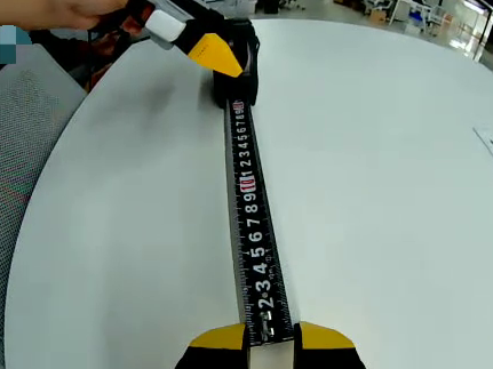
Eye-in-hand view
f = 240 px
[request] Before I pick it up, is the tape measure at (x=268, y=323) wider than 4.7 cm?
(A) Yes
(B) No
[reply] B
